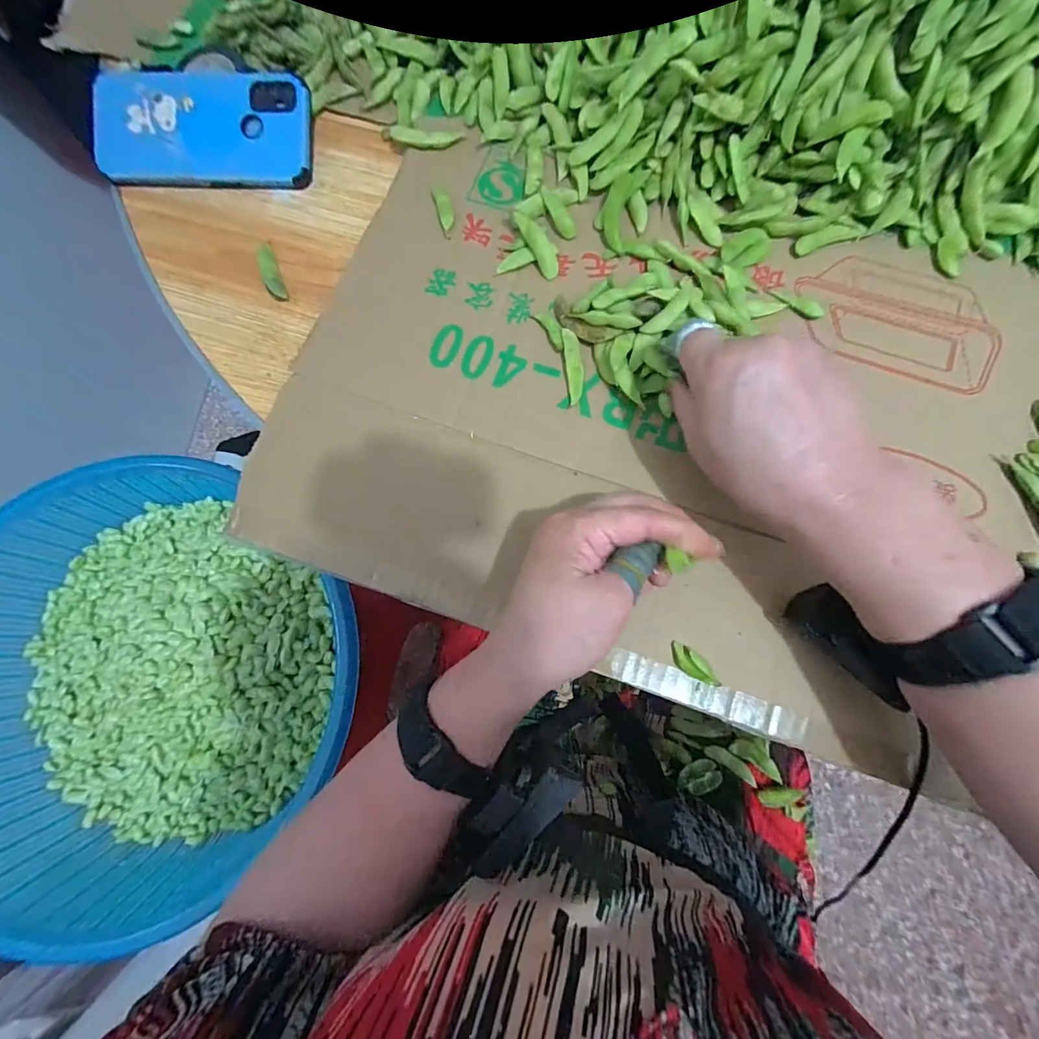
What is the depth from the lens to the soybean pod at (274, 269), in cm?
33.7
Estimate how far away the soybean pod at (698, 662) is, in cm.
26.7
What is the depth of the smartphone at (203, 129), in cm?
35.0
